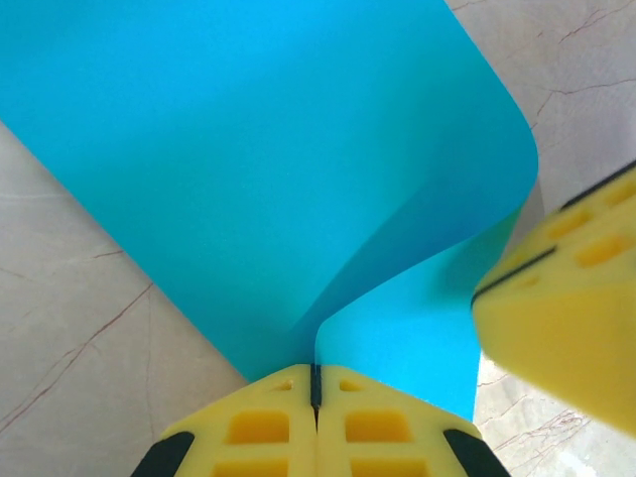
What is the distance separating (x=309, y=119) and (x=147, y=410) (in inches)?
2.81

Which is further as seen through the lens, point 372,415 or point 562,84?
point 562,84

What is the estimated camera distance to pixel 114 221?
0.074 meters

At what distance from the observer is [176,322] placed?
0.081 m

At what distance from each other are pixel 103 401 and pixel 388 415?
0.055 meters

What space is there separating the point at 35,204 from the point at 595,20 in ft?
0.543

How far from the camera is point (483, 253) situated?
0.375 feet

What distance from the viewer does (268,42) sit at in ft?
0.276

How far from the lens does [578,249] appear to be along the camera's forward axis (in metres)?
0.080

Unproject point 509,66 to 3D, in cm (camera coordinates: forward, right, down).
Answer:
(11.4, 5.6, -5.0)

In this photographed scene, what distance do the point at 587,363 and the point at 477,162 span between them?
60 mm

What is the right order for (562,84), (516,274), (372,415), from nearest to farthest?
1. (372,415)
2. (516,274)
3. (562,84)

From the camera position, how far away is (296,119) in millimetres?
88

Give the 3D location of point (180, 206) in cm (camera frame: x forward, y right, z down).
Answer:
(7.9, -2.7, -0.6)

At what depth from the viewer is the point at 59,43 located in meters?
0.068

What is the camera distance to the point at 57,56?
2.68 inches

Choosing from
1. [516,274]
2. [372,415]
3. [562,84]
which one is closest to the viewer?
[372,415]

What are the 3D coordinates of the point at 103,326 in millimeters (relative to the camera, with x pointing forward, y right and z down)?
(76, -42, 17)

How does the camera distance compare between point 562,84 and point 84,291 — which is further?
point 562,84

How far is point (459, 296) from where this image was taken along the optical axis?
111 millimetres

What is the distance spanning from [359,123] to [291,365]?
59 millimetres

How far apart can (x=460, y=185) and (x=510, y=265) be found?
1.05 inches

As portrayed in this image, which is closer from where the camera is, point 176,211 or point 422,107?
point 176,211
